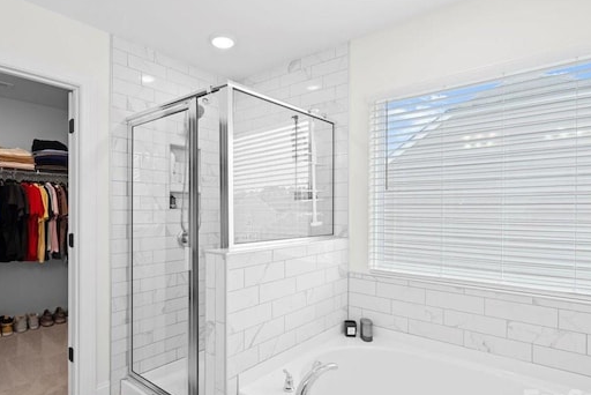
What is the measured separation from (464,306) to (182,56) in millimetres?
2635

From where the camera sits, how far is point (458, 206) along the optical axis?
2.16 metres

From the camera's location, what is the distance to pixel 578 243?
183 centimetres

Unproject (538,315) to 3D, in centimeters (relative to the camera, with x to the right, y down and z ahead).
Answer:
(126, 62, 191)

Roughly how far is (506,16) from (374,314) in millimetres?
1915

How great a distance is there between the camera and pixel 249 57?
2824mm

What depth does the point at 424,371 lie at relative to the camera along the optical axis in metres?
2.06

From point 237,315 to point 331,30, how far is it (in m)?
1.94

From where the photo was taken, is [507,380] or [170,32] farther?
[170,32]

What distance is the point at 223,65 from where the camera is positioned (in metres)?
2.97

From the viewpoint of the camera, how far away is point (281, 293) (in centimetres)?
197

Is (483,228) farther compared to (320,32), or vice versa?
(320,32)

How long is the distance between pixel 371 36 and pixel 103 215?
7.21 ft

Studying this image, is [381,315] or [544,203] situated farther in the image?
[381,315]

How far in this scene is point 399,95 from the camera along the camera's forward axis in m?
2.36

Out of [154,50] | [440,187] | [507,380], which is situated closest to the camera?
[507,380]

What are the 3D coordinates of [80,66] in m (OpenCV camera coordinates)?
(-1.39, -0.84, 2.24)

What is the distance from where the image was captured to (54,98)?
3754mm

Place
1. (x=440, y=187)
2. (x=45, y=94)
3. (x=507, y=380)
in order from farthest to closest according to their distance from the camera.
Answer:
(x=45, y=94) > (x=440, y=187) > (x=507, y=380)

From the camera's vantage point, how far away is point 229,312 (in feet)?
5.49

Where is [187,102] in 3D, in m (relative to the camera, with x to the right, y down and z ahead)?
(-0.64, -0.56, 2.07)

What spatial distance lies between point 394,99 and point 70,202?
2227 millimetres

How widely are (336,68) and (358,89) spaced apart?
260mm
